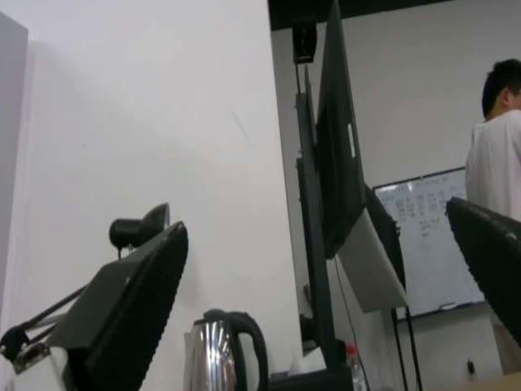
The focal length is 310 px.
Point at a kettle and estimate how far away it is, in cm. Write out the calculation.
Pixel: (215, 369)
Edge pixels: (185, 364), (267, 364)
Span in the image = 267 - 185 = 82 px
True span ≈ 21.2 cm
Distance = focal length · true span / span in the image = 310 · 21.2 / 82 = 80.1 cm
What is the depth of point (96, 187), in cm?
104.8
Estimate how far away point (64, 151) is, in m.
1.075
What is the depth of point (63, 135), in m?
1.085
